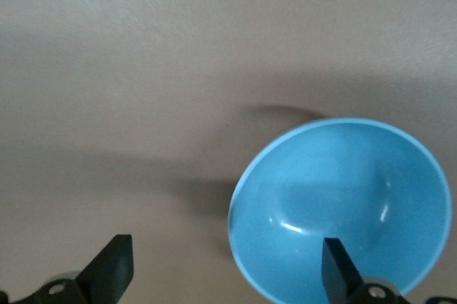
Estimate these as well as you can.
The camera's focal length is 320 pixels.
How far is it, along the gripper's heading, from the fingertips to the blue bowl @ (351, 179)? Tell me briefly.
7.8cm forward.
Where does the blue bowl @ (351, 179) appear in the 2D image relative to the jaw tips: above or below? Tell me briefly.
In the 2D image, the blue bowl @ (351, 179) is above the jaw tips.
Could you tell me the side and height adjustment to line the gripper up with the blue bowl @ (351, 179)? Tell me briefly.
8.7cm to the right and 2.1cm up, then it's aligned.
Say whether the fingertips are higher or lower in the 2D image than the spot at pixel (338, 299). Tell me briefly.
In the 2D image, the fingertips appear higher than the spot at pixel (338, 299).
